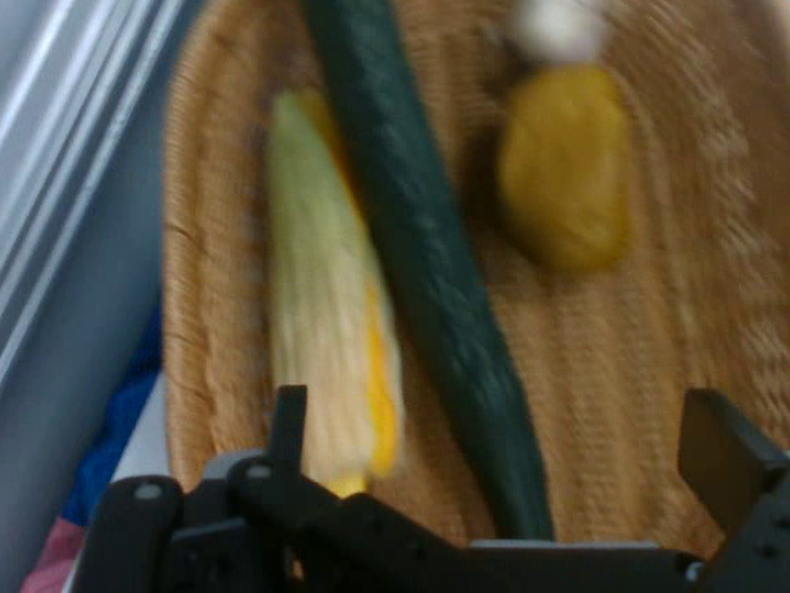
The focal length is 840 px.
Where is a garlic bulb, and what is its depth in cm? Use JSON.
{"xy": [556, 9], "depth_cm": 37.5}
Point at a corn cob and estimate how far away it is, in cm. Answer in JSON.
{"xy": [323, 329], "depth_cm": 34.9}
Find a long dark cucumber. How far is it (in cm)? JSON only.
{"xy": [422, 232], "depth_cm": 34.0}
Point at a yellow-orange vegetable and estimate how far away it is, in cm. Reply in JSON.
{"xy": [563, 184], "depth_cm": 35.5}
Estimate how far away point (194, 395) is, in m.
0.354
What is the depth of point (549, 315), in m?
0.390
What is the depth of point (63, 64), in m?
0.555
